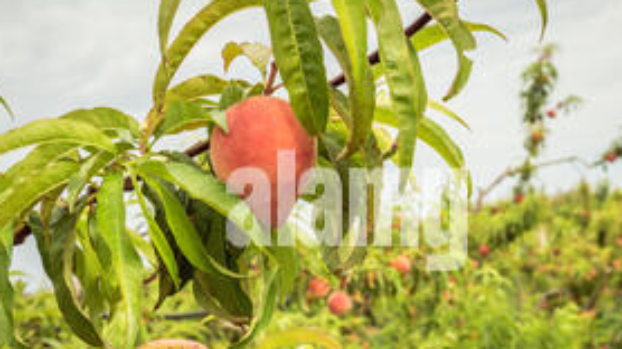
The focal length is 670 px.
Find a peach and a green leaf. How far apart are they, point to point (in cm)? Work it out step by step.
Peach: pixel (262, 153), depth ≈ 39.3 cm
Green leaf: pixel (399, 70), depth ≈ 35.6 cm
Gap across the image ≈ 8.6 cm
Depth gap = 39.3 − 35.6 = 3.7 cm
Total distance = √(gap across the image² + depth gap²) = √(8.6² + 3.7²) = 9.4 cm
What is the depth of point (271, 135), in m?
0.40
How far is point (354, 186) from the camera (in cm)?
42.3
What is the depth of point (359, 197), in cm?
42.3
